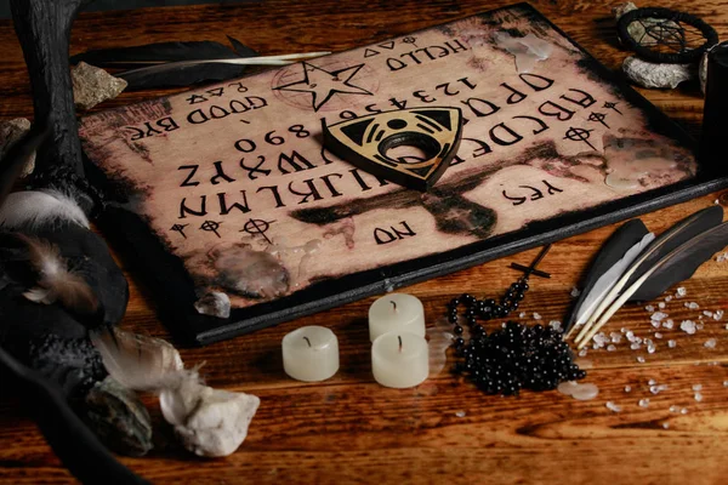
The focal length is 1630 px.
**The white tea light candle at pixel 311,353 — depth?**
Approx. 1.13 metres.

**If I'm looking through this camera, how far away is the white feather at pixel 141,360?**
Approx. 1.14 metres.

**For my depth test, please say which of the rough stone at pixel 208,417 and pixel 417,159 is the farther object.**
Pixel 417,159.

